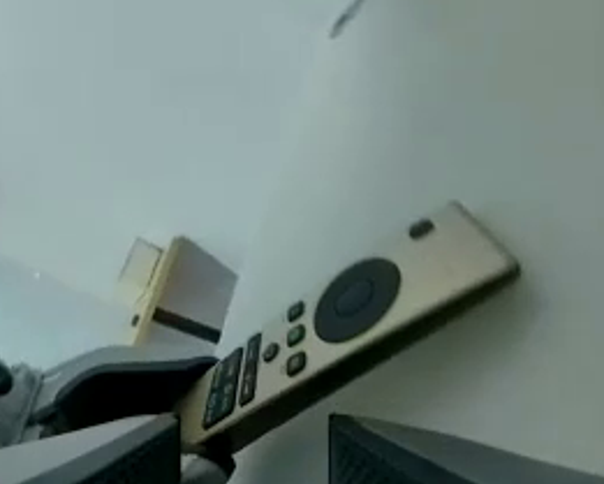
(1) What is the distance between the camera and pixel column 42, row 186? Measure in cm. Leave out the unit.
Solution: 124.4
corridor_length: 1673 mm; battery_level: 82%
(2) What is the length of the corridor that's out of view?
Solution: The corridor is 1673 mm long.
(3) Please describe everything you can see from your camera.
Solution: A gold or beige remote control with dark buttons and a round dark pad lies diagonally across the view, with dark and grey gripper parts near the bottom edge. Behind it to the left is a yellowish, box-like object with a dark stripe, and a small dark mark or object is at the top. The background is pale and mostly plain.
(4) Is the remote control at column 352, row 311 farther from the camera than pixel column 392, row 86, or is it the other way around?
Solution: pixel column 392, row 86
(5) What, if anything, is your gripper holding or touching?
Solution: A dark gripper finger appears to be touching or holding one end of a remote control.
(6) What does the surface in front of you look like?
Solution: It is a plain, smooth, pale surface that looks whitish or light grey.
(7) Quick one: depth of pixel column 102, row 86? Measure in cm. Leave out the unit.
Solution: 73.3
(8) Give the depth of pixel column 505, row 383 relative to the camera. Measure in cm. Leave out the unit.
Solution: 9.0
